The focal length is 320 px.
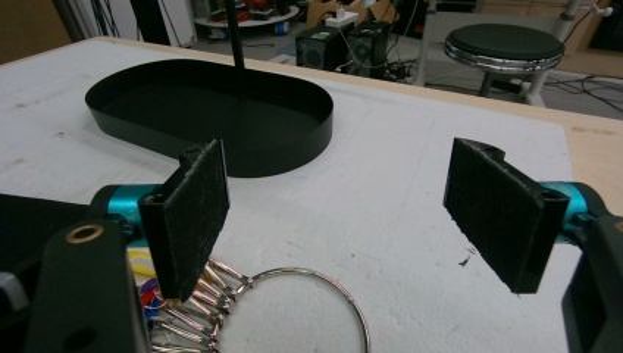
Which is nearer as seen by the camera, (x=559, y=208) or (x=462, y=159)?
(x=559, y=208)

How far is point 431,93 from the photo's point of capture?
42.3cm

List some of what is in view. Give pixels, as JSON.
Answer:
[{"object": "key ring", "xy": [323, 309]}]

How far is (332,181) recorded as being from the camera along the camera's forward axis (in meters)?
0.275

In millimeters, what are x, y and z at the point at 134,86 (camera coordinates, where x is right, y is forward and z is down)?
(-237, 425, -120)

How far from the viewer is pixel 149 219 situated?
0.070m

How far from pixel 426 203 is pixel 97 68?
21.47 inches

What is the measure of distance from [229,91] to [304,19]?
293.7cm

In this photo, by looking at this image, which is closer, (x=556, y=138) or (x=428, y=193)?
(x=428, y=193)

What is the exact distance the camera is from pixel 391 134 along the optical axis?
33.0cm

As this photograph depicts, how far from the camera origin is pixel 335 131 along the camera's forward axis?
0.338 m

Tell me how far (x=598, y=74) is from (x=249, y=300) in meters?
2.478

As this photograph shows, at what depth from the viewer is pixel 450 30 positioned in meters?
1.570

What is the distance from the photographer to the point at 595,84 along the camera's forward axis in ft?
5.992

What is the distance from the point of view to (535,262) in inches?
2.97

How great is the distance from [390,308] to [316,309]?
0.141 feet

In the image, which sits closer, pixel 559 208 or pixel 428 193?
pixel 559 208

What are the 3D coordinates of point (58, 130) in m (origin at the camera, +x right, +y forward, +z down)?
(-0.287, 0.359, -0.052)
